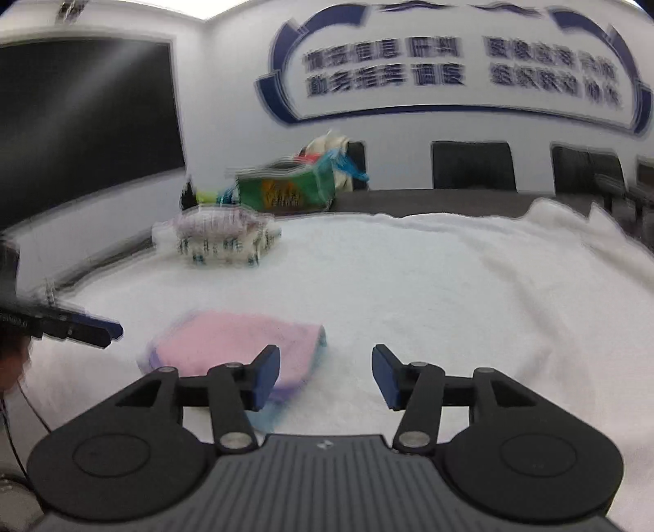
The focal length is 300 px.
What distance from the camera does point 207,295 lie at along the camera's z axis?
0.36 meters

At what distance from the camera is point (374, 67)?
1.99m

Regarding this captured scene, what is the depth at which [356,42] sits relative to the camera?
6.303 ft

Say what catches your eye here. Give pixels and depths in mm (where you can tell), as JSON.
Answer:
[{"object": "green bag", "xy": [286, 190]}, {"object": "cloth", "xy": [233, 348], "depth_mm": 191}]

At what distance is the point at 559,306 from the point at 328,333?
0.22 metres

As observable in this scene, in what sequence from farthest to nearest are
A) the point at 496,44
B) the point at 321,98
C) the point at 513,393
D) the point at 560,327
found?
1. the point at 321,98
2. the point at 496,44
3. the point at 560,327
4. the point at 513,393

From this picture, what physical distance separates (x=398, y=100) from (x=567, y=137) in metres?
1.42

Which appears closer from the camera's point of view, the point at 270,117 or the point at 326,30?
the point at 326,30

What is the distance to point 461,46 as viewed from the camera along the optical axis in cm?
165.1

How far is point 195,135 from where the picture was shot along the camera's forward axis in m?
2.48

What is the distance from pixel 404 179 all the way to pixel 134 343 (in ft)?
7.75

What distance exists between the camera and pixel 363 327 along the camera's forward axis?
26.5cm

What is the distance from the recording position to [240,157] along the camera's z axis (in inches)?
112.47

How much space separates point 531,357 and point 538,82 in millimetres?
2525

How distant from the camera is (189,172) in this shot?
2.50m

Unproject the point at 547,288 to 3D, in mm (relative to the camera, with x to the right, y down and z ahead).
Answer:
(227, 10, 256)

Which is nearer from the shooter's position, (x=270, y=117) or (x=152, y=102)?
(x=152, y=102)

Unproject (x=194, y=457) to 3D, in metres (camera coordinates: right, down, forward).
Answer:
(-0.026, 0.036, 0.049)
